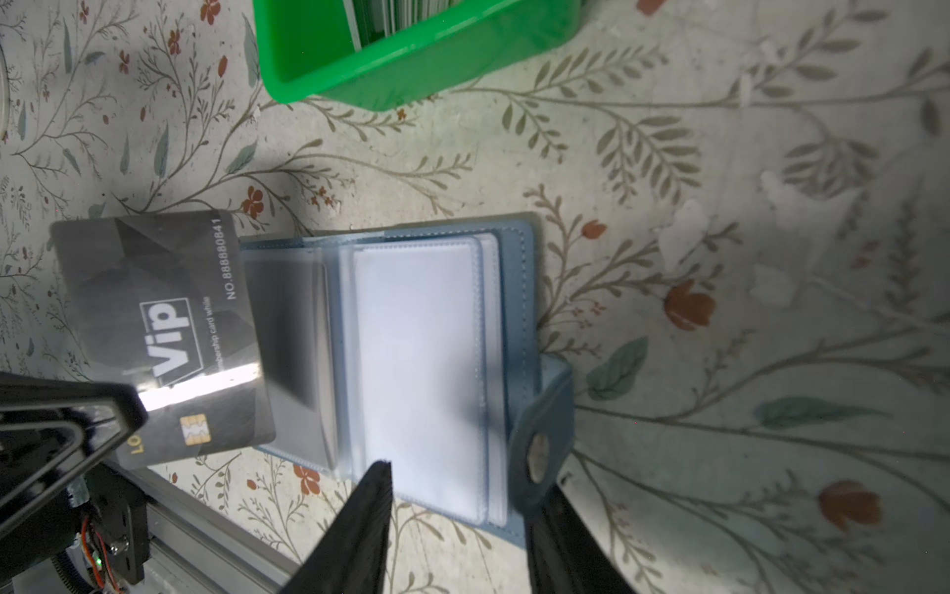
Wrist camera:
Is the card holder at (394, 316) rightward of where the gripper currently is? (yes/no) no
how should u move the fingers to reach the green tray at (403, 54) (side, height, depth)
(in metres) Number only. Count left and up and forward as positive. (0.012, 0.099, 0.033)
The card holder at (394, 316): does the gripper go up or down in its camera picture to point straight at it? up
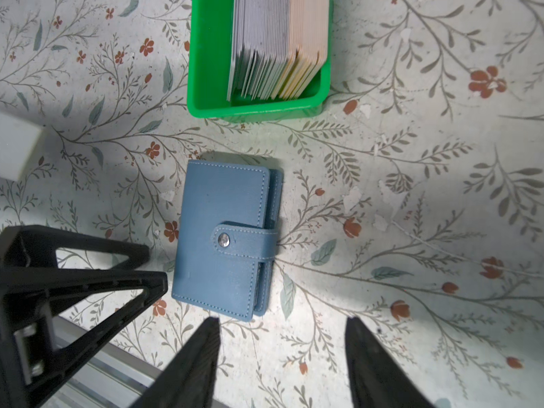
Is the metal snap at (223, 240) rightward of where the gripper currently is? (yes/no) no
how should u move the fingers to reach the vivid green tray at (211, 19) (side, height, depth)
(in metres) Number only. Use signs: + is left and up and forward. (0.049, 0.122, 0.141)
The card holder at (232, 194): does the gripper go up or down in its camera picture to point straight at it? up
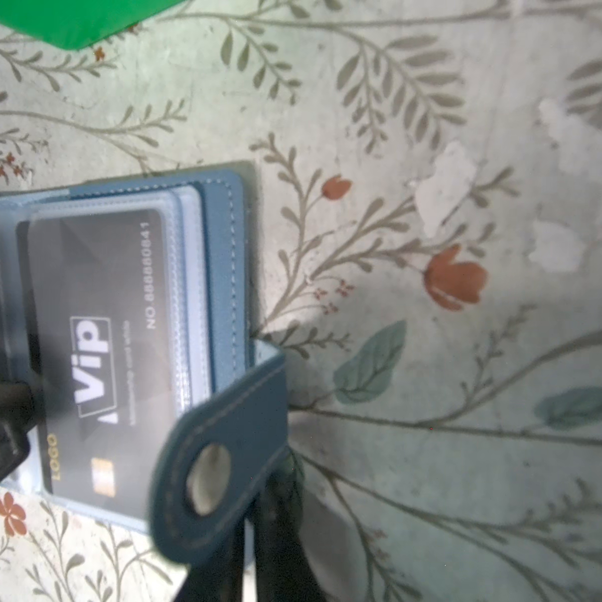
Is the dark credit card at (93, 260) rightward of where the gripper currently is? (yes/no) no
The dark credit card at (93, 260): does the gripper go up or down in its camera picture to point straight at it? up
